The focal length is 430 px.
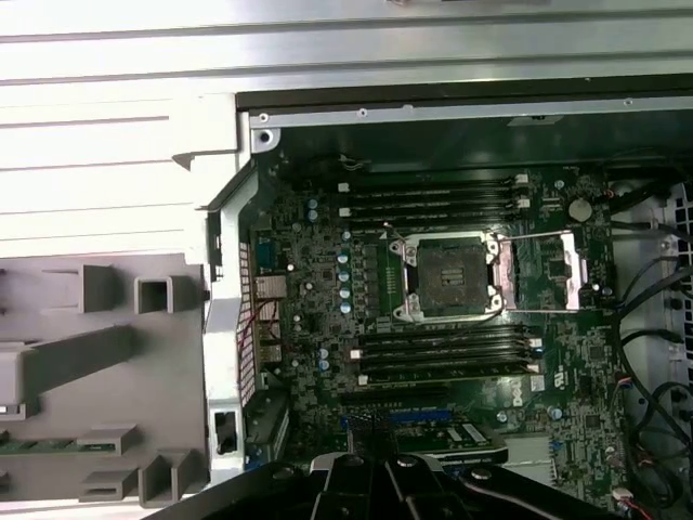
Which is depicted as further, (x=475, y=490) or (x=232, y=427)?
(x=232, y=427)

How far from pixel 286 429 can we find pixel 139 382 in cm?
14.3

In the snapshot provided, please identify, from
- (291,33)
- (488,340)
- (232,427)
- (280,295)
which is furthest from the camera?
(291,33)

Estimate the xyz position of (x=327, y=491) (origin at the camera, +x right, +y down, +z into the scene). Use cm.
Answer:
(-0.4, 4.9, 9.3)

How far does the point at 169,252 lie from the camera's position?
381mm

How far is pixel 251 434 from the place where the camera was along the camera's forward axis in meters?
0.262

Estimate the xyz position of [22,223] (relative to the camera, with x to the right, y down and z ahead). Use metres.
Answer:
(-0.287, -0.036, 0.378)

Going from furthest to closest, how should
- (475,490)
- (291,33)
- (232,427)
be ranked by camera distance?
1. (291,33)
2. (232,427)
3. (475,490)

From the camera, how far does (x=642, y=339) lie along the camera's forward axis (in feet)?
1.249

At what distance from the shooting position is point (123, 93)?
1.257ft

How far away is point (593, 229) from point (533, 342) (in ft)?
0.378

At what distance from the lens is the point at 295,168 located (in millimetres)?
323

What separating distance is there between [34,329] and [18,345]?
16 mm

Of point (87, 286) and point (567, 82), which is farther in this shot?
point (87, 286)

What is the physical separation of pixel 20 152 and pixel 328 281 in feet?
0.984

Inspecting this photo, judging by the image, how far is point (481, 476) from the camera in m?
0.105

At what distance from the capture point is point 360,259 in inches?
14.24

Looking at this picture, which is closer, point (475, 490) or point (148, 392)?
point (475, 490)

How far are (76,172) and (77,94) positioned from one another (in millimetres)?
71

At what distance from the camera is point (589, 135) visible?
0.276 metres

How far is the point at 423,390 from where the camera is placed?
0.362m

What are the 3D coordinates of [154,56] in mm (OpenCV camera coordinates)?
(-172, -187, 385)

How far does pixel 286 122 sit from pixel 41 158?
11.57 inches
